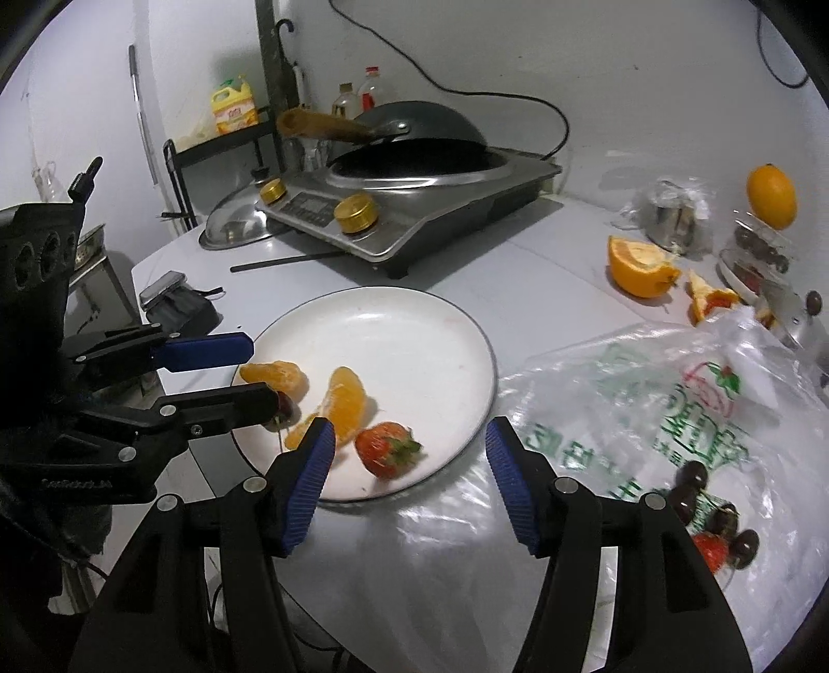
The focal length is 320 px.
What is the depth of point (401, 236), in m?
0.261
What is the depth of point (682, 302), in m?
0.280
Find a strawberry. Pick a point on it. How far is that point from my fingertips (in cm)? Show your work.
Where the fingertips would meet: at (412, 426), depth ~ 12.9 cm
Strawberry: at (387, 449), depth ~ 15.8 cm
Ahead = object depth - fingertip depth = 15.8 - 12.9 = 2.9 cm
Right of the fingertips ~ -1.3 cm
Down from the fingertips ~ 2.1 cm
Straight-line distance = sqrt(ahead**2 + right**2 + down**2) = sqrt(2.9**2 + (-1.3)**2 + 2.1**2) = 3.8 cm
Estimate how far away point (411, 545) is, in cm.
14.8
